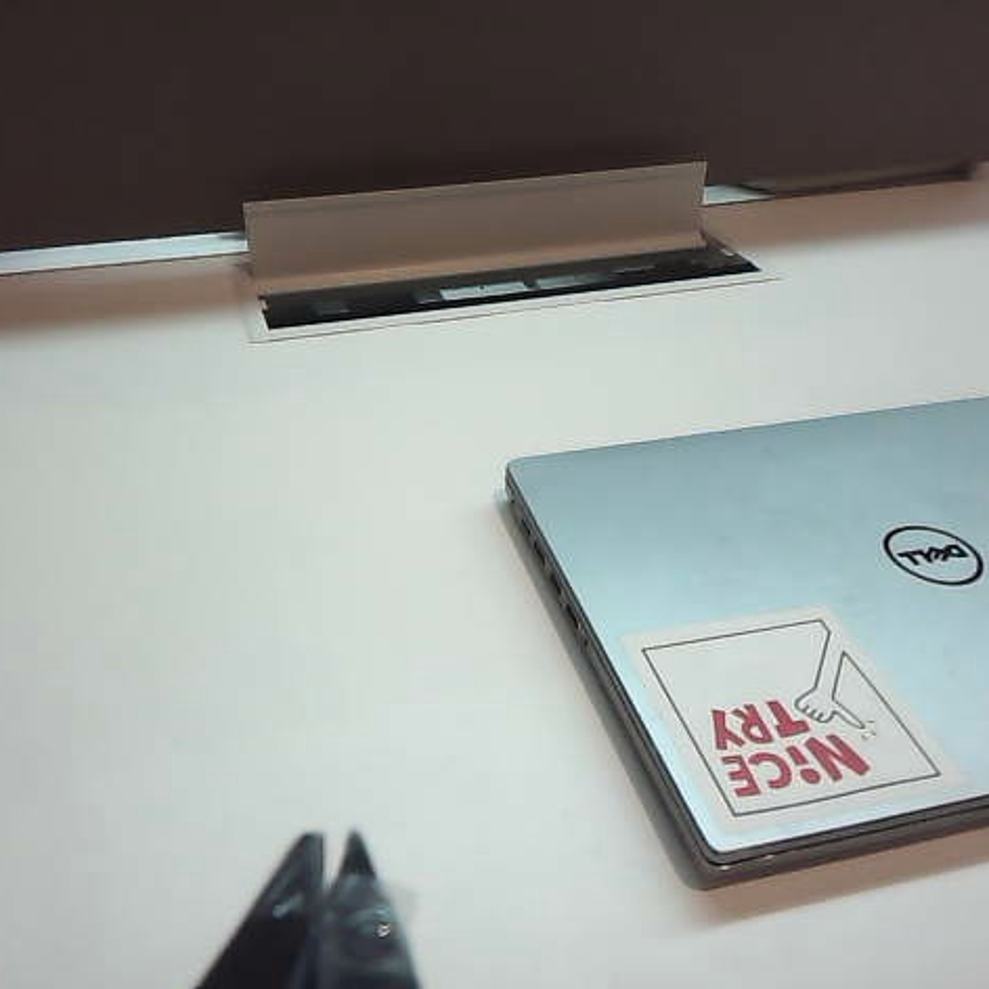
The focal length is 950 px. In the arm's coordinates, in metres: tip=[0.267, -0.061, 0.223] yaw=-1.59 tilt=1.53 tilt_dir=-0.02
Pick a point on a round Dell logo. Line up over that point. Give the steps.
Round Dell logo: at (931, 554)
Going straight down, the gripper lands: below the image
Offset right in the image ≈ 0.224 m
Offset up in the image ≈ 0.284 m
Image right, in the arm's axes = (cos(yaw), sin(yaw)) = (cos(-1.59), sin(-1.59)) = (-0.019, -1.000)
Image up, in the arm's axes = (-sin(yaw), cos(yaw)) = (1.000, -0.019)
Move = offset right × image right + offset up × image up = 0.224 × (-0.019, -1.000) + 0.284 × (1.000, -0.019) = (0.280, -0.229) m
New position = tip + move = (0.267, -0.061) + (0.280, -0.229) = (0.547, -0.290) m
Distance to move = √(0.280² + (-0.229)²) = 0.362 m
Lined up before moving (within 0.02 m)? 0.362 ≥ 0.02, so no
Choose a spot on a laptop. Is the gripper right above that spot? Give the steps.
Laptop: at (822, 610)
Going straight down, the gripper lands: below the image
Offset right in the image ≈ 0.163 m
Offset up in the image ≈ 0.247 m
Image right, in the arm's axes = (cos(yaw), sin(yaw)) = (cos(-1.59), sin(-1.59)) = (-0.019, -1.000)
Image up, in the arm's axes = (-sin(yaw), cos(yaw)) = (1.000, -0.019)
Move = offset right × image right + offset up × image up = 0.163 × (-0.019, -1.000) + 0.247 × (1.000, -0.019) = (0.244, -0.168) m
New position = tip + move = (0.267, -0.061) + (0.244, -0.168) = (0.511, -0.229) m
Distance to move = √(0.244² + (-0.168)²) = 0.296 m
Lined up (within 0.02 m)? 0.296 ≥ 0.02, so no
